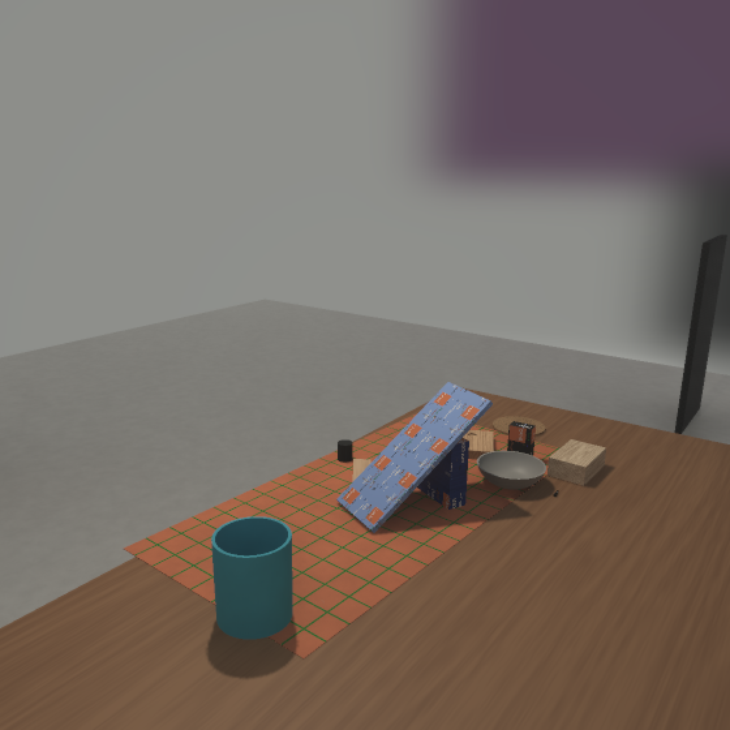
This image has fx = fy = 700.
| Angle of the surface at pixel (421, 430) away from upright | 52 degrees |
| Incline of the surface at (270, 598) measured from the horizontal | 89 degrees |
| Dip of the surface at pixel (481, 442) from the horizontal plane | 1 degree |
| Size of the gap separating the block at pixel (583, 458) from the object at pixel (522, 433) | 4.2 cm |
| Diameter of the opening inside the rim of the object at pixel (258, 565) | 7.7 cm |
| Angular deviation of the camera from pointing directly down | 74 degrees |
